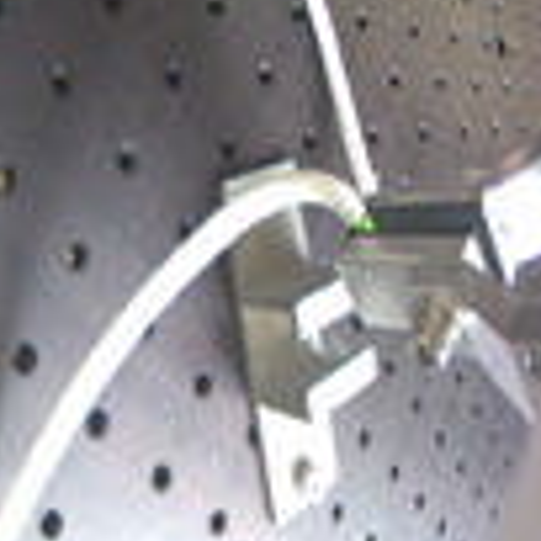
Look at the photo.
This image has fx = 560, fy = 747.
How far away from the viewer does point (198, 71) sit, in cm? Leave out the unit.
16.5

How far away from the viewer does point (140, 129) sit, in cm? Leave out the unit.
15.4

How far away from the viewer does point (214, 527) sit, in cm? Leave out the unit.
17.5

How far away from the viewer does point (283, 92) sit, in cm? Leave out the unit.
18.7

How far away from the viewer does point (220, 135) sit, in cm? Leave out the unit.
17.0

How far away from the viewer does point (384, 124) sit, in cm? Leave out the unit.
22.1

